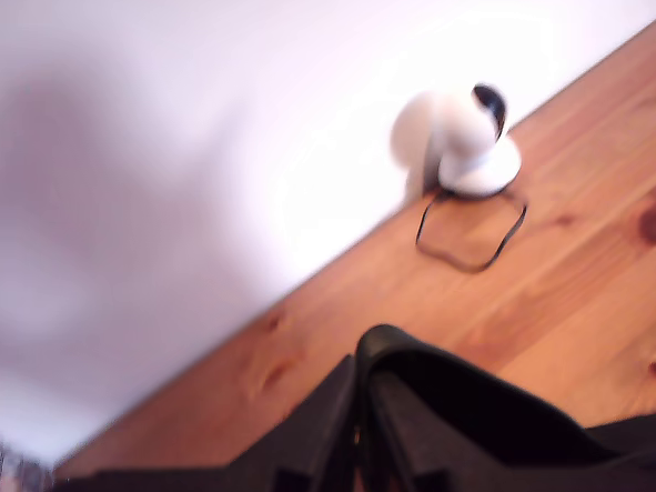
Seen from the camera, the point at column 405, row 112 lies at a depth of 55.9 centimeters.
The distance between the lens and the point at column 190, row 186 is 48.7 centimeters.
Ranking the point at column 465, row 462 and the point at column 441, row 157 by depth, the farther comes out as the point at column 441, row 157.
Relative to the camera, the point at column 413, row 156 sits at a depth of 59.2 centimeters.
